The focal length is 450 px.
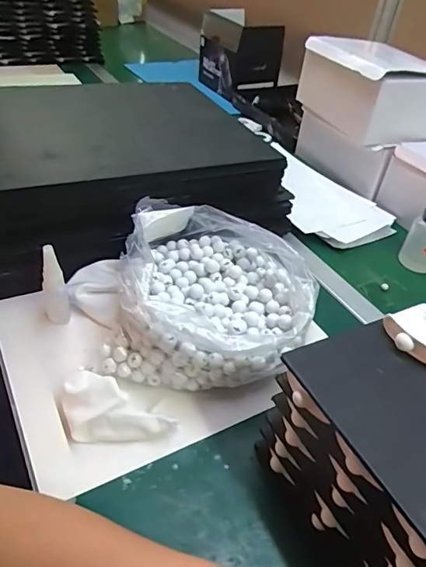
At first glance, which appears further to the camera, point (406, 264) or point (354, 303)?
point (406, 264)

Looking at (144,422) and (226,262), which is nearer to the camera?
(144,422)

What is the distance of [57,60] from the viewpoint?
4.352ft

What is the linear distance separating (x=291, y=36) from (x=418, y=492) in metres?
1.144

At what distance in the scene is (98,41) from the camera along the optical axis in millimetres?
1381

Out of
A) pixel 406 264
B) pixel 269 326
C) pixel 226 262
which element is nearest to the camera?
pixel 269 326

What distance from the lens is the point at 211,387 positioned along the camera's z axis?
0.490 metres

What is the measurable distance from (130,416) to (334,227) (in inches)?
19.78

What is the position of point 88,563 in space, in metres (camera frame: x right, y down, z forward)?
(-0.086, 0.194, 0.309)

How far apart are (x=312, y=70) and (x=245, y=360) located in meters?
0.656

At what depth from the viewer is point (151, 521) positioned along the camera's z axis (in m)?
0.393

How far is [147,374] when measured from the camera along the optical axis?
48.2cm

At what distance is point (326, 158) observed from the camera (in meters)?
1.052

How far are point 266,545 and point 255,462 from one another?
7.9 centimetres

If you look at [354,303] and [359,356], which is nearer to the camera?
[359,356]

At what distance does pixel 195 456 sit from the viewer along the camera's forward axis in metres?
0.445

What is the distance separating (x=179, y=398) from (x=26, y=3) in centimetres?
117.5

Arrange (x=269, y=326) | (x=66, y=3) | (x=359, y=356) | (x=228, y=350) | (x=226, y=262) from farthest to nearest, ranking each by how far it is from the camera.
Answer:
(x=66, y=3), (x=226, y=262), (x=269, y=326), (x=228, y=350), (x=359, y=356)

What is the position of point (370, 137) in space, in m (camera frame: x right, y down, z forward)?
(0.281, -0.260, 0.798)

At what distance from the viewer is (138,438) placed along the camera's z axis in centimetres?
44.4

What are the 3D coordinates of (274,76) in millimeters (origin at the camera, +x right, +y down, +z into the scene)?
(173, -586, 1265)

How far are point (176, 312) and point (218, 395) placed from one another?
0.393ft

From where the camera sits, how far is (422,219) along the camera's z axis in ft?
2.259
